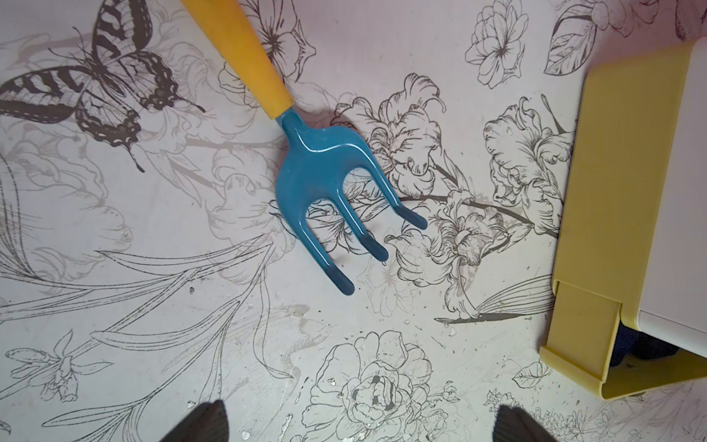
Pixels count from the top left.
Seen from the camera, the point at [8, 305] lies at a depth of one hundred eighty-one millimetres.
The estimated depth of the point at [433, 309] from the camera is two hundred seventy-six millimetres.
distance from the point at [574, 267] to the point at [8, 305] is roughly three hundred ninety-six millimetres
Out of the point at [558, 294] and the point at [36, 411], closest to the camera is the point at [36, 411].
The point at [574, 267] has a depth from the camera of two hundred ninety-seven millimetres.
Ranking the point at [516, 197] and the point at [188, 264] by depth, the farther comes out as the point at [516, 197].
